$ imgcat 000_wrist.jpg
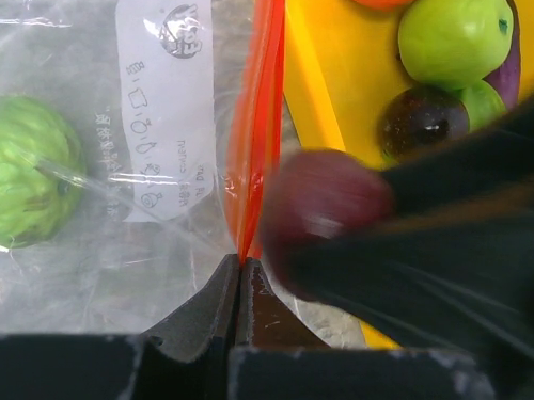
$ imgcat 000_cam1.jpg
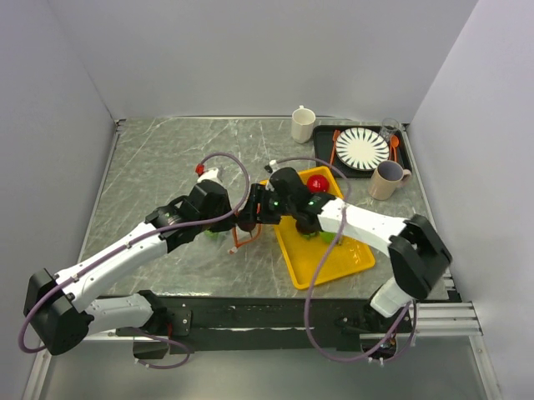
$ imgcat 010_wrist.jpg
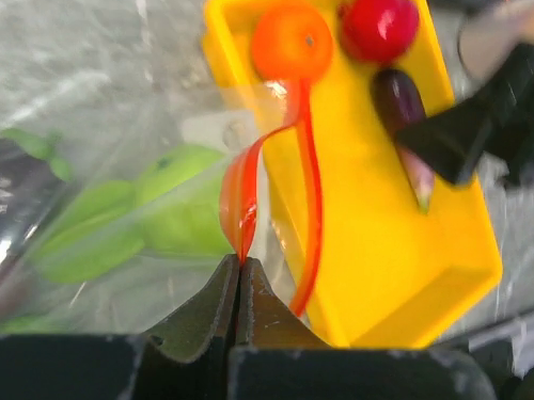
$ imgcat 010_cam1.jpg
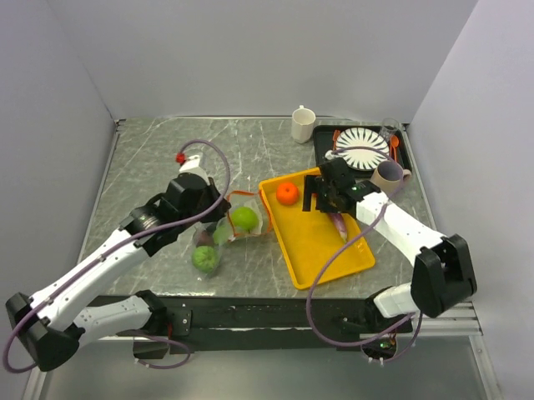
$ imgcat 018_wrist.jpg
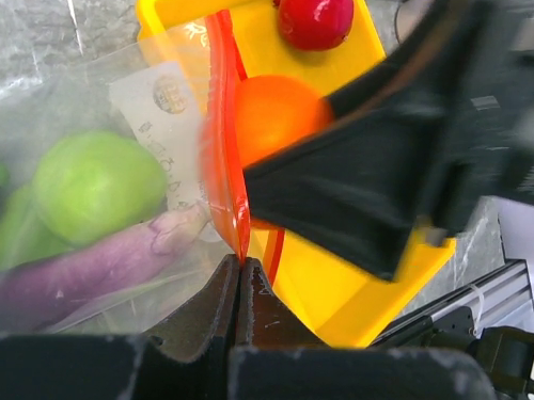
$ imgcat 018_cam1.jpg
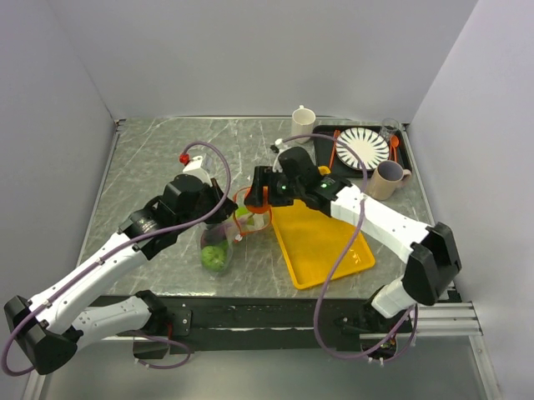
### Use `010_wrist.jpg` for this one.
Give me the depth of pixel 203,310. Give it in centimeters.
9.2 centimeters

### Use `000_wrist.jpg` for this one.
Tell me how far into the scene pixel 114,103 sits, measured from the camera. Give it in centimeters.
27.0 centimeters

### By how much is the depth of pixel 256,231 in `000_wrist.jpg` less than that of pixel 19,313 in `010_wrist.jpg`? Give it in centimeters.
12.2 centimeters

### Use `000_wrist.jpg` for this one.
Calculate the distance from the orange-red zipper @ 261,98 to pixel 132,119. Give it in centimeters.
15.1 centimeters

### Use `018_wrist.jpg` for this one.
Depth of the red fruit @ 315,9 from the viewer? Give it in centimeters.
41.1 centimeters

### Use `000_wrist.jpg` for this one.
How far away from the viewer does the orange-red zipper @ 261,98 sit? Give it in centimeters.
15.2 centimeters

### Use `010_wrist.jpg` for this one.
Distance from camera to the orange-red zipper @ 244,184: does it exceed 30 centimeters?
no

